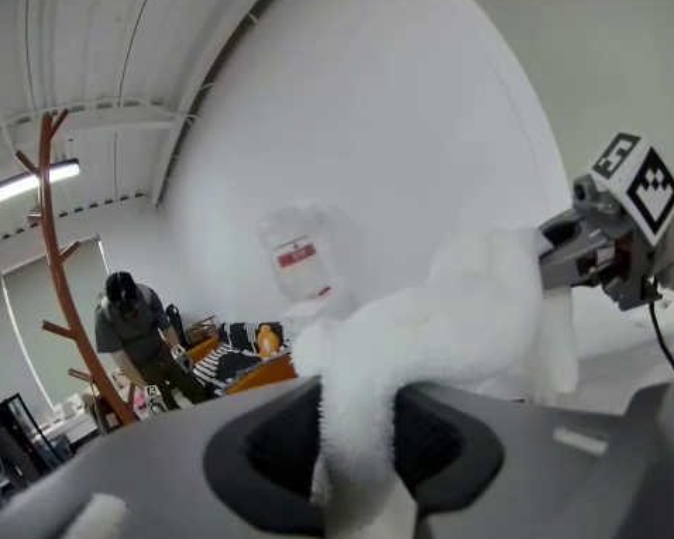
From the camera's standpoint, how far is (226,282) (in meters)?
2.065

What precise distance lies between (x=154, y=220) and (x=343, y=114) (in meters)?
3.504

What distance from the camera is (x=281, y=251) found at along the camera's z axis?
973 mm

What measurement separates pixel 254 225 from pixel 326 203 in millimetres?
677

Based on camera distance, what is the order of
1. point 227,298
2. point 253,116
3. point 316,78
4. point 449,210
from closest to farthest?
point 449,210
point 316,78
point 253,116
point 227,298

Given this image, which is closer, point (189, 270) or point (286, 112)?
point (286, 112)

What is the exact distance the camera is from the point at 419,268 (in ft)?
2.818

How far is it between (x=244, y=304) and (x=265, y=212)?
1.048 m

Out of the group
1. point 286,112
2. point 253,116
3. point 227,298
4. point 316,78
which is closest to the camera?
point 316,78

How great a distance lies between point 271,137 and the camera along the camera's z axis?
3.611ft

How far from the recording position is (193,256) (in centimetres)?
246.6

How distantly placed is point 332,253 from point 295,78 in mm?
967

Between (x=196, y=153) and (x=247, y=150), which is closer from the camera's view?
(x=247, y=150)

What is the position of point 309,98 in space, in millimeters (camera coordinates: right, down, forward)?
(-138, -852, 881)

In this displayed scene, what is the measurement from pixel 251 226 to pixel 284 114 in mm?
788

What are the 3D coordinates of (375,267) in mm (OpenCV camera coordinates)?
(183, -10, 984)

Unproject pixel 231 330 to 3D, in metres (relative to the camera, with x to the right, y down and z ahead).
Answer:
(-1.209, 0.703, 2.234)

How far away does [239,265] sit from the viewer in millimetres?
1779

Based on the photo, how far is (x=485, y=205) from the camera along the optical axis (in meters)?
0.637

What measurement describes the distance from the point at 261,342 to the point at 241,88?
1.920m

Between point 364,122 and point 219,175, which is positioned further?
point 219,175

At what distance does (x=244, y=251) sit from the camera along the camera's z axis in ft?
5.391

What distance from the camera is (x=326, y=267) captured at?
112.6 centimetres
